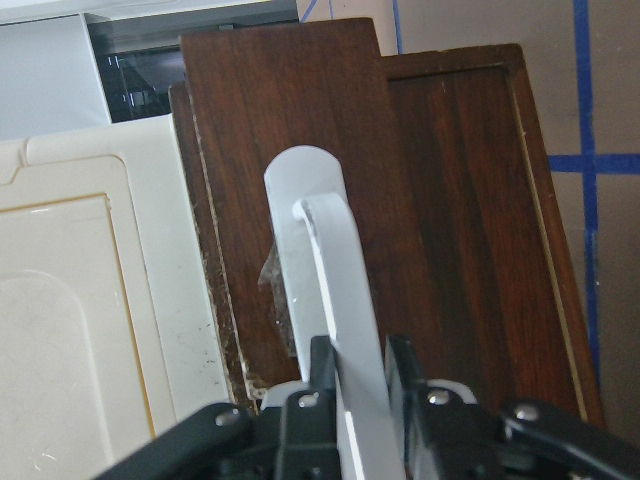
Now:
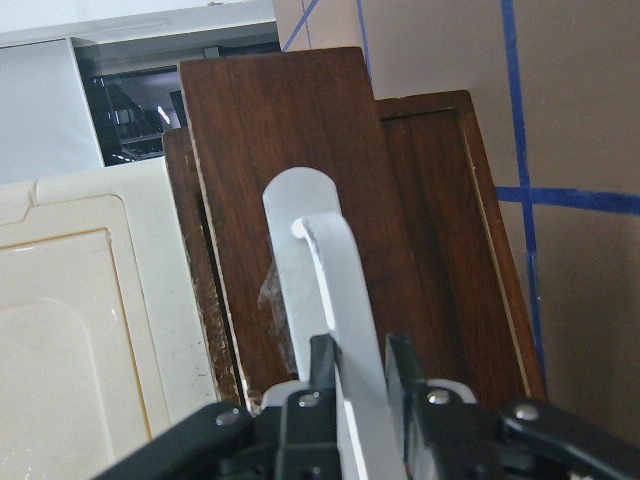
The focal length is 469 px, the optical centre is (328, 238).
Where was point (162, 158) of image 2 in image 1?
[169, 115]
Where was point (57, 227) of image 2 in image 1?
[50, 191]
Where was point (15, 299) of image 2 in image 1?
[2, 271]
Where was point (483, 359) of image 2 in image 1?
[529, 351]
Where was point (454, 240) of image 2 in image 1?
[499, 215]
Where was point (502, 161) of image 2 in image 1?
[559, 125]
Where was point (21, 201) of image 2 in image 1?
[9, 160]
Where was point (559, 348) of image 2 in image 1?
[620, 341]
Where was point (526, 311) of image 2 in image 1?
[580, 298]
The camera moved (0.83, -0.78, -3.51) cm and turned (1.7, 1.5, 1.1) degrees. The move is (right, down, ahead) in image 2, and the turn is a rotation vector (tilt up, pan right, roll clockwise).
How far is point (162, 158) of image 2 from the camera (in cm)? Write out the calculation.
Same point in image 1: (169, 115)
Lens distortion: small
With the camera's turn undone = (169, 115) rotated by (-1.7, -1.5, -1.1) degrees = (154, 132)
Parallax in y = 132 - 158 = -26 px
Pixels from centre = 132 - 238 = -106 px
Depth = (focal length * move down - pixels from centre * move ahead) / parallax = (469 * (-0.78) - (-106) * (-3.51)) / (-26) = (-365.82 - 372.06) / (-26) = -737.88 / (-26) = 28.4 cm
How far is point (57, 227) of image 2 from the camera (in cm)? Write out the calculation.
Same point in image 1: (50, 191)
Lens distortion: small
With the camera's turn undone = (50, 191) rotated by (-1.7, -1.5, -1.1) degrees = (33, 210)
Parallax in x = 33 - 57 = -24 px
Pixels from centre = 33 - 328 = -295 px
Depth = (focal length * move right - pixels from centre * move ahead) / parallax = (469 * 0.83 - (-295) * (-3.51)) / (-24) = (389.27 - 1035.45) / (-24) = -646.18 / (-24) = 26.9 cm
